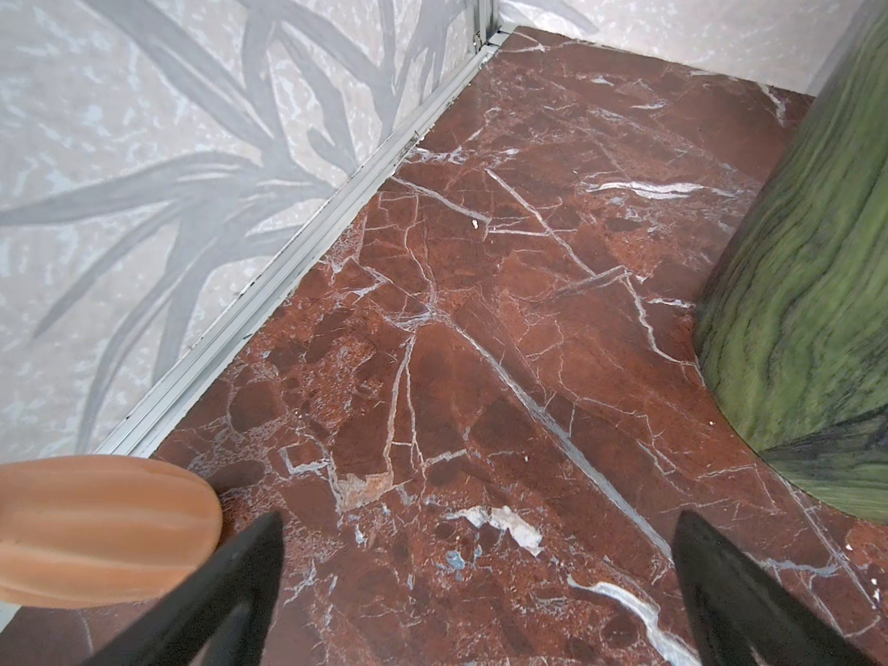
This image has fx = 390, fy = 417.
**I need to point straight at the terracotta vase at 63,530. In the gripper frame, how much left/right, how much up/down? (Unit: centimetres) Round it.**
To line the gripper up with the terracotta vase at 63,530 in its own frame, it should move 15 cm to the left and 5 cm down.

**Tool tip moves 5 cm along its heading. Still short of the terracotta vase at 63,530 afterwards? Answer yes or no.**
No

